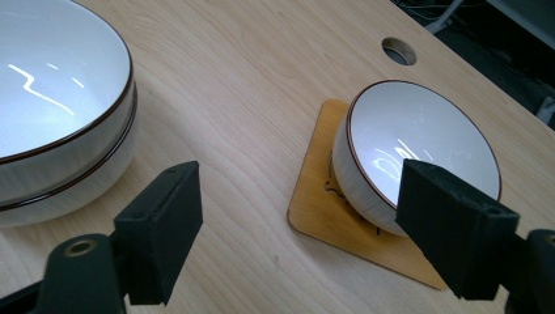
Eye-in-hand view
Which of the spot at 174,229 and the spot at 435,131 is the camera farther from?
the spot at 435,131
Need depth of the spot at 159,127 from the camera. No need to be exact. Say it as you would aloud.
two hundred twenty millimetres
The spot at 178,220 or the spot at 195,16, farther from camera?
the spot at 195,16
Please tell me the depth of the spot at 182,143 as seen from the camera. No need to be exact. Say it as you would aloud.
two hundred nineteen millimetres
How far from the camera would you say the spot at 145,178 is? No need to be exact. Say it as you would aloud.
one hundred ninety-nine millimetres
